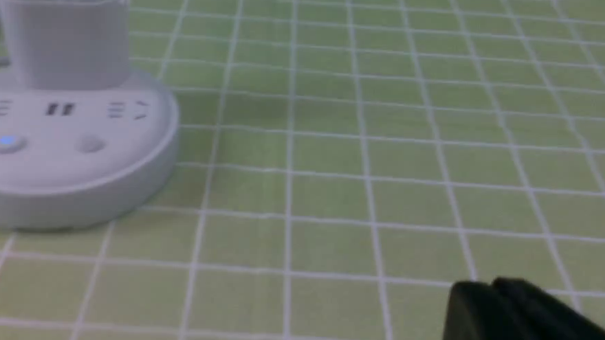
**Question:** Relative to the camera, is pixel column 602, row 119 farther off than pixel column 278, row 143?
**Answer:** Yes.

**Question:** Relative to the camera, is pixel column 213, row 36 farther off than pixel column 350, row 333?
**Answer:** Yes.

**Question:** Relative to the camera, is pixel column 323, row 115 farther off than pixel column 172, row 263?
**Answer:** Yes.

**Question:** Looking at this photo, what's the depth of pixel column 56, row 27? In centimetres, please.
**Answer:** Pixel column 56, row 27 sits about 33.9cm away.

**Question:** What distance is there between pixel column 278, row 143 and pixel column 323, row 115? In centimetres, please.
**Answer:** The distance is about 5.0cm.

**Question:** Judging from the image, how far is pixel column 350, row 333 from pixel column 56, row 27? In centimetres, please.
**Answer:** 22.9cm or so.

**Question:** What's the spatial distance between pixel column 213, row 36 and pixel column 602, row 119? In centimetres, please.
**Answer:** Somewhere around 30.9cm.

